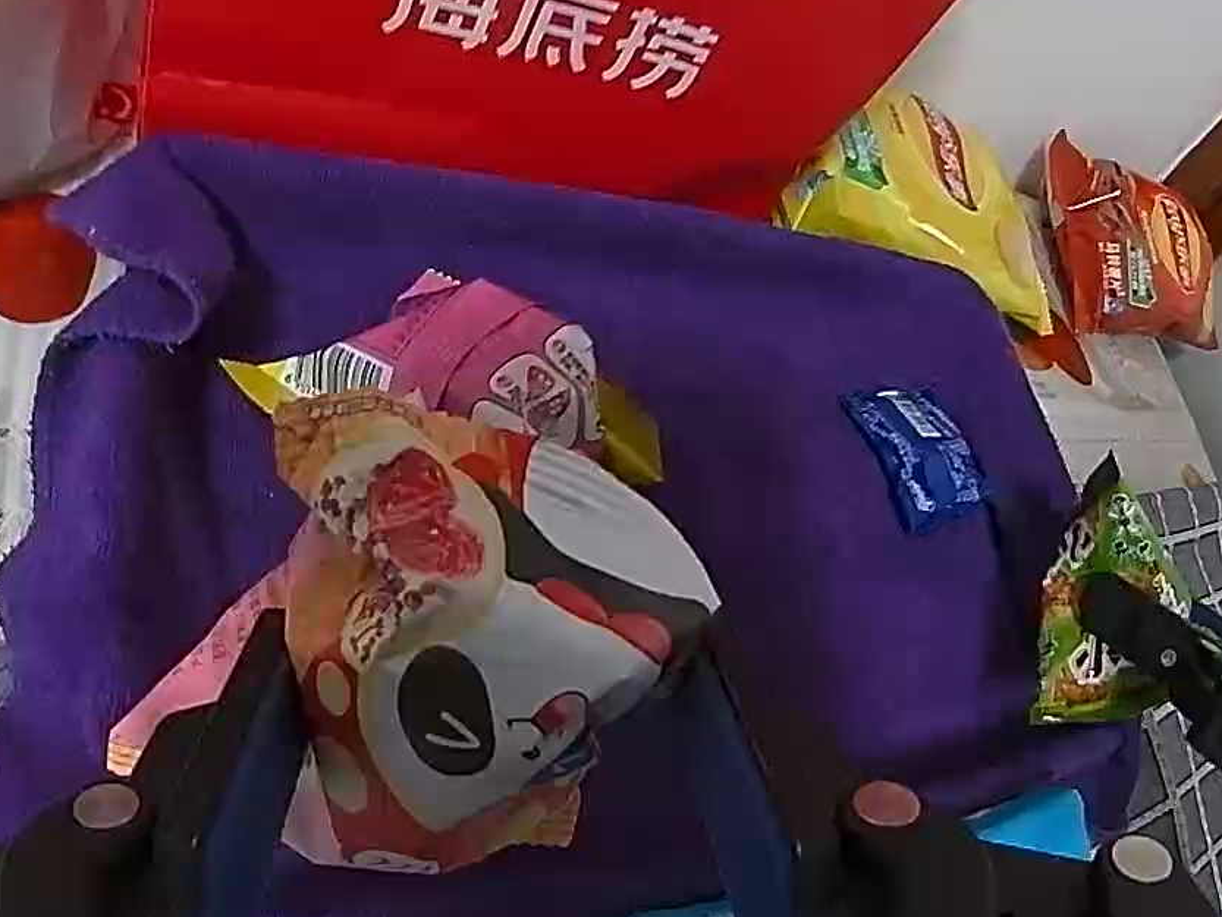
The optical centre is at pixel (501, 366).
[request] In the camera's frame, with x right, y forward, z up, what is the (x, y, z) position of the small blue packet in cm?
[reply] (15.8, 29.4, -2.7)
